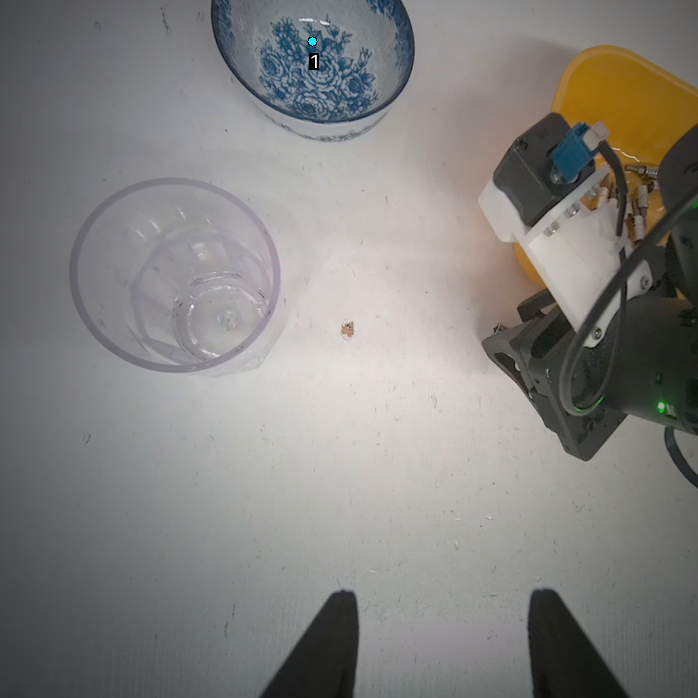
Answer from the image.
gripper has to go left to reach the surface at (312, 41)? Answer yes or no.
Yes.
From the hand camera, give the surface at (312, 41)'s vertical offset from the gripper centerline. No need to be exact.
Up: 13 centimetres.
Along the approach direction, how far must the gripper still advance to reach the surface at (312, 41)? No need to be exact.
30 centimetres.
